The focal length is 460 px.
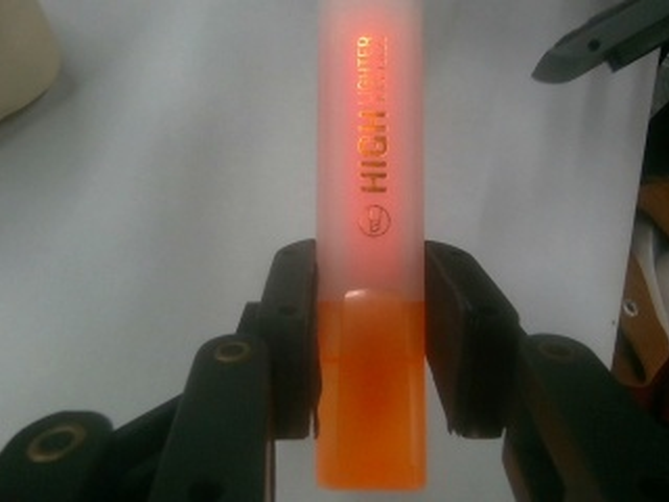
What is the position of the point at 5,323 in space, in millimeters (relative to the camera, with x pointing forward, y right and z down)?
(151, -112, 24)

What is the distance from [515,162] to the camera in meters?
0.206

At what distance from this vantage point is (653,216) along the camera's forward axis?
259mm

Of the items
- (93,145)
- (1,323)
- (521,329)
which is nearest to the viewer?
(521,329)

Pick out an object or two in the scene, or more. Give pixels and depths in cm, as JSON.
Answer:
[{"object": "highlighter", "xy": [371, 189], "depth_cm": 8.4}]

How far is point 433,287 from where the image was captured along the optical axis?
0.087 meters

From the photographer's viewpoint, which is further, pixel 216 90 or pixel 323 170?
pixel 216 90

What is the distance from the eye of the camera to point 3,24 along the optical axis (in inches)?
5.26

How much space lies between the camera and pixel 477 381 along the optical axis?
0.076m

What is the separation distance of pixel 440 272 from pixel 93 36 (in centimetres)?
17.9

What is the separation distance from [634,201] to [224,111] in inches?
7.56

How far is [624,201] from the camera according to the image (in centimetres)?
21.4

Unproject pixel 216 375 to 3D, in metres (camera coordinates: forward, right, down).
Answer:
(0.064, -0.017, 0.018)

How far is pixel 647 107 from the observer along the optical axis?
0.759ft

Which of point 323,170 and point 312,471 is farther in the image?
point 312,471

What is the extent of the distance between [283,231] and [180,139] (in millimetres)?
55

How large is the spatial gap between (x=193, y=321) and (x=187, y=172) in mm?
58

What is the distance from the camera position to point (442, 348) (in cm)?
8.2
